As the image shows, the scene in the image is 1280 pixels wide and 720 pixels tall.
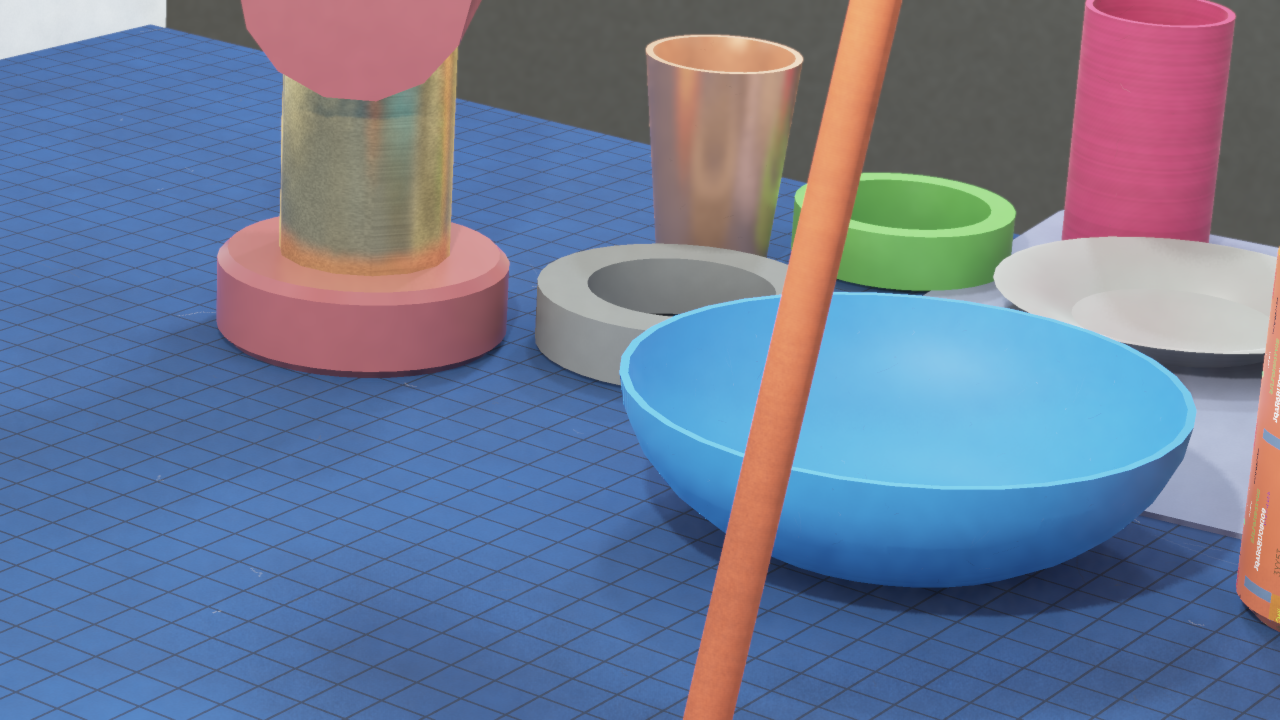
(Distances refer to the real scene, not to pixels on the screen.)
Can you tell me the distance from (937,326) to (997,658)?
19.7 centimetres

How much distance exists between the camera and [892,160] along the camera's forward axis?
4064 mm

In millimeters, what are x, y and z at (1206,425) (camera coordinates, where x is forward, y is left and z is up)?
(1275, -219, -25)

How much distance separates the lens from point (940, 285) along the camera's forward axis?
4.647 feet

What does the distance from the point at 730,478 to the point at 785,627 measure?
2.08 inches

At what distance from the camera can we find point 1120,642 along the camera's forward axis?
1.08 m

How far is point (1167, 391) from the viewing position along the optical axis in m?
1.16

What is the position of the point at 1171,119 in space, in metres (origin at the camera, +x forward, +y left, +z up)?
(1.442, -0.232, 0.105)

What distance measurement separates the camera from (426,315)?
1274 mm

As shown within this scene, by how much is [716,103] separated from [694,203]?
47 mm

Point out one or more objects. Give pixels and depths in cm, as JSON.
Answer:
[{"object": "cup", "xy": [719, 137], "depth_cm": 138.4}, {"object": "bowl", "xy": [921, 427], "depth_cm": 121.6}]

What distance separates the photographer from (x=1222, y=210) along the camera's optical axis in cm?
393.7

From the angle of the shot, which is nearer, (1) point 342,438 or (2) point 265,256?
(1) point 342,438

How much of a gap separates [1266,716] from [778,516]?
0.964 ft

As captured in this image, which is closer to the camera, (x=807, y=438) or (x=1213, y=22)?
(x=807, y=438)

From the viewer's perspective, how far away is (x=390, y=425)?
4.042 ft

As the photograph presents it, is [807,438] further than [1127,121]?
No

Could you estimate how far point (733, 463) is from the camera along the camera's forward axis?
1.06 metres
